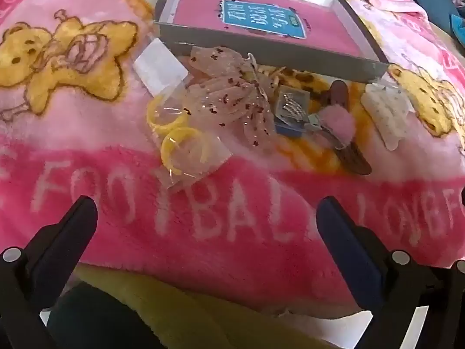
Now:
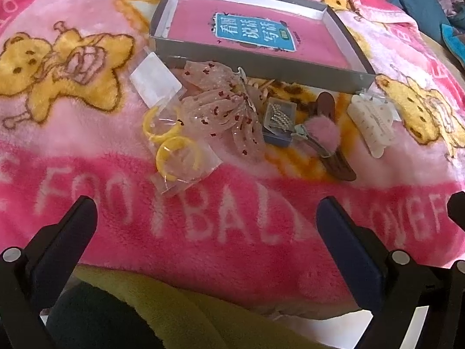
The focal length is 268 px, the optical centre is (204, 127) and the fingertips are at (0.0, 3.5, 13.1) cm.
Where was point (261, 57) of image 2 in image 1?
[271, 43]
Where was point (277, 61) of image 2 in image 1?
[287, 47]
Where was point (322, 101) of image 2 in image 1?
[336, 90]
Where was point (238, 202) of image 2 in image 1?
[249, 198]
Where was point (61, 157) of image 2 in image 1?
[60, 150]
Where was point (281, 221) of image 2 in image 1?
[295, 217]
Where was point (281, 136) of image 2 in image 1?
[293, 127]
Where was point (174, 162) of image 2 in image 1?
[180, 155]
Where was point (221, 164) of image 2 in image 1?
[231, 156]
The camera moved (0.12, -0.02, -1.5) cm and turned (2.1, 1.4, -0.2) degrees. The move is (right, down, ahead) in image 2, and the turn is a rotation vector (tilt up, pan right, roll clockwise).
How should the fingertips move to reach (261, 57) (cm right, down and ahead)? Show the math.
Match in image 1: (271, 43)
Lens distortion: small
Corrected for the turn = (271, 43) rotated by (-2.1, -1.4, 0.2) degrees = (264, 54)
Shift in x = 264 − 261 = 3 px, too small to triangulate
Depth by eye ≈ 29.8 cm
Right of the camera ≈ 6.5 cm
Down from the camera ≈ -8.1 cm
From the fingertips = (right, down, depth) − fingertips = (6.5, -8.1, 29.8) − (0.0, 3.5, 13.1) = (6.5, -11.6, 16.7) cm
Would the fingertips close on that exact spot? no
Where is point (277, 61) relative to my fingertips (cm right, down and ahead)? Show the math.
Match in image 1: (287, 47)
Lens distortion: small
Corrected for the turn = (287, 47) rotated by (-2.1, -1.4, 0.2) degrees = (279, 58)
Shift in y = 58 − 61 = -3 px, too small to triangulate
Depth by eye ≈ 30.1 cm
Right of the camera ≈ 8.6 cm
Down from the camera ≈ -7.8 cm
From the fingertips = (right, down, depth) − fingertips = (8.6, -7.8, 30.1) − (0.0, 3.5, 13.1) = (8.6, -11.3, 17.0) cm
Would the fingertips close on that exact spot? no
